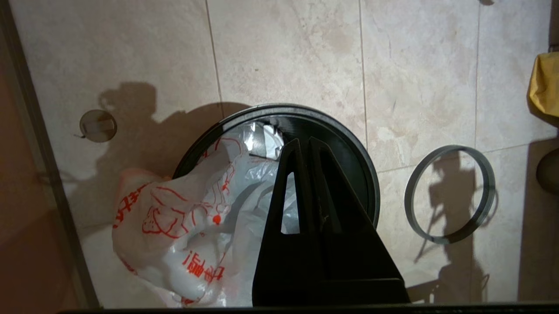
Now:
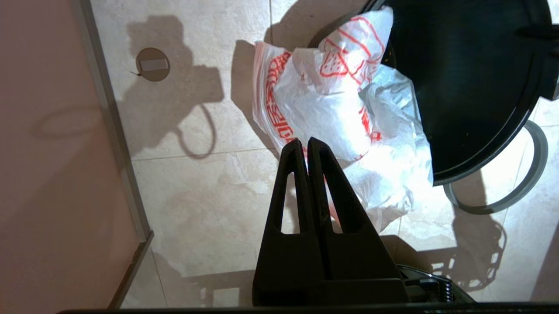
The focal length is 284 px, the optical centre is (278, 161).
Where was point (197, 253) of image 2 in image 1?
out of view
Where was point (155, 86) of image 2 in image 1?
[101, 146]
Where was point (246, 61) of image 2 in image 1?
[195, 115]
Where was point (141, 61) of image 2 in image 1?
[85, 123]
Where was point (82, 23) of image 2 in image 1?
[16, 89]
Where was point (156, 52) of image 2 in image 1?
[101, 113]
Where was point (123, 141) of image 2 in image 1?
[66, 208]
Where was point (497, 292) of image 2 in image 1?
out of view
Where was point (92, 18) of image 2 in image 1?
[30, 84]
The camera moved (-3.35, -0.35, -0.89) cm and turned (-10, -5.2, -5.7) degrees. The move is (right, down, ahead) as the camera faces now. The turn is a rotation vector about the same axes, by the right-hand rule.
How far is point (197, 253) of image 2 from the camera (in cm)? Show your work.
Match in image 1: out of view, so can't triangulate
Estimated depth: about 68.8 cm
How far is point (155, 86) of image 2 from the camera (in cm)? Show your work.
Match in image 1: (101, 146)
Lens distortion: small
With the camera's turn undone = (101, 146) rotated by (10, 5.2, 5.7) degrees = (135, 81)
Parallax in x = 135 - 155 = -20 px
Pixels from centre = 135 - 278 = -143 px
Depth = (focal length * move right - pixels from centre * move ahead) / parallax = (284 * (-3.35) - (-143) * (-0.89)) / (-20) = (-951.4 - 127.27) / (-20) = -1078.67 / (-20) = 53.9 cm
